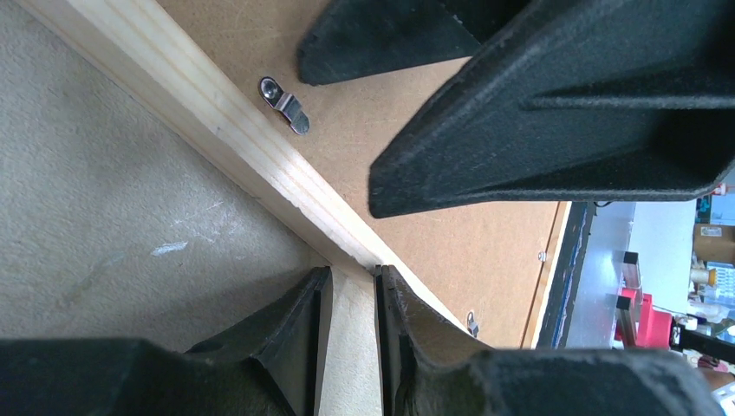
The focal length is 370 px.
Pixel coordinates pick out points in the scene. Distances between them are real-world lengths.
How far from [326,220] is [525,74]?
81 millimetres

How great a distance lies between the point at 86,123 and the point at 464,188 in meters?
0.09

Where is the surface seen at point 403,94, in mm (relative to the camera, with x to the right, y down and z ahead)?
(14, -54, 170)

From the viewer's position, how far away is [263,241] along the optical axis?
5.11 inches

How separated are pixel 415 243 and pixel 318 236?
2.78 inches

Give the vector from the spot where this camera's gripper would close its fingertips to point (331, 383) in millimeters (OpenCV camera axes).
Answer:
(-10, 50, 13)

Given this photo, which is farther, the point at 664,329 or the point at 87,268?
the point at 664,329

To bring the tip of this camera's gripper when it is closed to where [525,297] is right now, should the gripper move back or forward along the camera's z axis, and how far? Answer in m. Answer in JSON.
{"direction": "forward", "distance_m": 0.178}

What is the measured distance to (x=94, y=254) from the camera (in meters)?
0.09

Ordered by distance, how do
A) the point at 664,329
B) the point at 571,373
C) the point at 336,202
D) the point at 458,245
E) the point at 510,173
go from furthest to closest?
the point at 664,329 > the point at 458,245 > the point at 336,202 > the point at 510,173 > the point at 571,373

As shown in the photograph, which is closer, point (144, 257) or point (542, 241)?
point (144, 257)

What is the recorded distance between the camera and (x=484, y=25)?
13.0cm

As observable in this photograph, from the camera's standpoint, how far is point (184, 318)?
11.1 centimetres

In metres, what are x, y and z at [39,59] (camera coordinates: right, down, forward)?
(-0.074, -0.034, 0.082)

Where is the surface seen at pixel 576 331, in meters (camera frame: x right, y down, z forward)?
(0.285, 0.167, 0.516)

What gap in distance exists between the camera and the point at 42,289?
0.281ft

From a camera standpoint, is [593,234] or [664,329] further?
[664,329]

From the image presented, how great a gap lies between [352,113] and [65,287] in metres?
0.10

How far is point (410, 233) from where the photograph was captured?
185 mm

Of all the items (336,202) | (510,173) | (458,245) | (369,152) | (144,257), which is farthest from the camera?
(458,245)

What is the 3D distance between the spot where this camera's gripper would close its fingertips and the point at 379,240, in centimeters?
1.7

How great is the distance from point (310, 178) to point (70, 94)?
0.06 meters

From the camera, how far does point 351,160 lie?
0.15 m

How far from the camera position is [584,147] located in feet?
0.27

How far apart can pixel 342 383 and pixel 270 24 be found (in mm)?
146

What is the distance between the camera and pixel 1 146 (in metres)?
0.08

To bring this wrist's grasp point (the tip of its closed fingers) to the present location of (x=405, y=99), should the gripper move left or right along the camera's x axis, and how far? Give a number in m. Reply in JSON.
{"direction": "right", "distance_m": 0.023}
